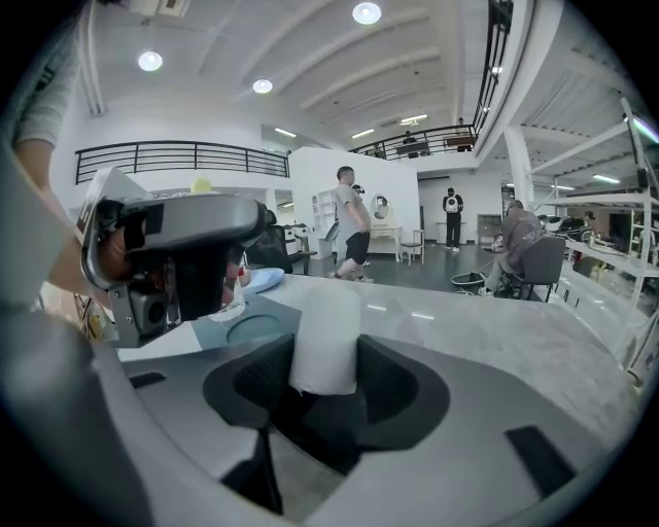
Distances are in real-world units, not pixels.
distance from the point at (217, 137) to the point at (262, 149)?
1.54 m.

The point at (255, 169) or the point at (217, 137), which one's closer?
The point at (217, 137).

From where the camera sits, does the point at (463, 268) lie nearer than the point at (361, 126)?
Yes.

